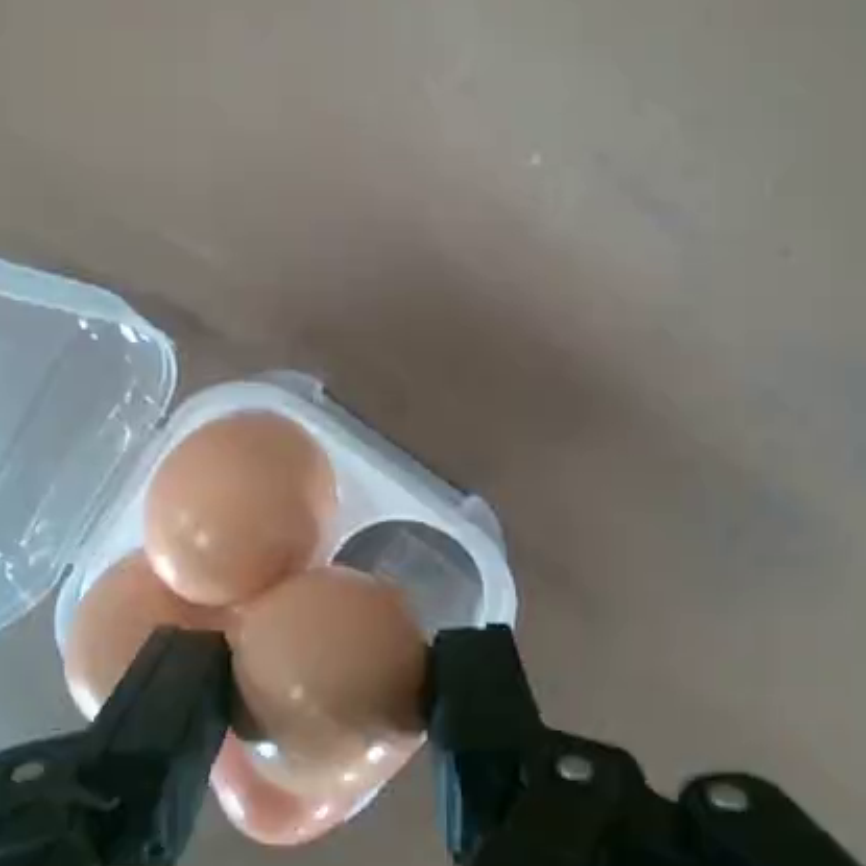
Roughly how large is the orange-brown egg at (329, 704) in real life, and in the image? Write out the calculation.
Actual span ≈ 3.5 cm
Opposite edges: (326, 568), (332, 791)
Span in pixels = √((332 - 326)² + (791 - 568)²) = 223 px
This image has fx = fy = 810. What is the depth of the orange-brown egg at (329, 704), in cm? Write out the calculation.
Distance from the camera = focal length × actual span / span in pixels = 810 × 3.5 / 223 = 12.7 cm
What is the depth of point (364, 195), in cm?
21.9
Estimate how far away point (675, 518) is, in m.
0.227
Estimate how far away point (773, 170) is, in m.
0.204
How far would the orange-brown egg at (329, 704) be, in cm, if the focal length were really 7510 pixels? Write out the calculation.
Distance from the camera = focal length × actual span / span in pixels = 7510 × 3.5 / 223 = 117.9 cm
